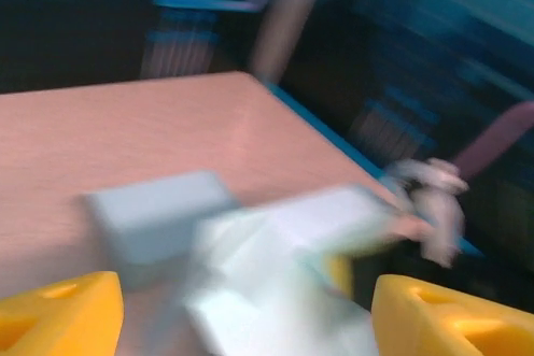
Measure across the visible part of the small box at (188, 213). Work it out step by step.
Real size ≈ 15.6 cm
Opposite edges: (107, 244), (233, 197)
Size in the image = √((233 - 107)² + (244 - 197)²) = 134 px
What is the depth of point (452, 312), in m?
0.071
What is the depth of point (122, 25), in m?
0.648
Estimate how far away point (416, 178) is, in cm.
32.4
